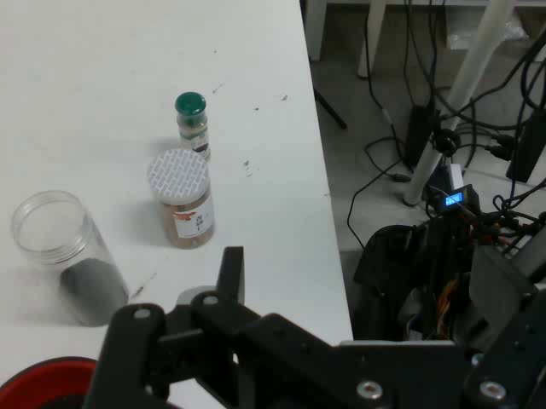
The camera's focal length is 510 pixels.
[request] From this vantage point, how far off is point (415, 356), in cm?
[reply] 11.4cm
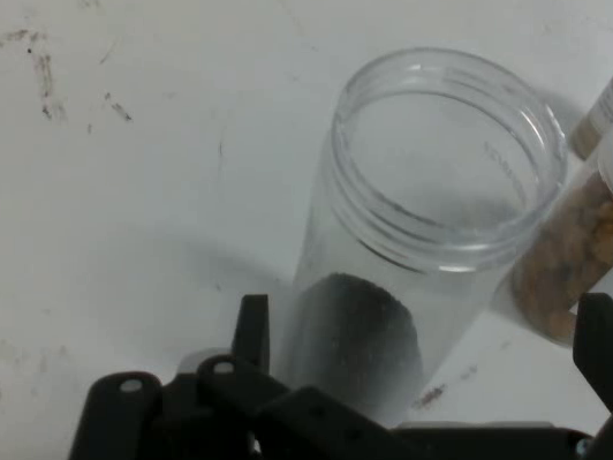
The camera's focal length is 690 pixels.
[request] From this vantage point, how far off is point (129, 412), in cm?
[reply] 12.2cm
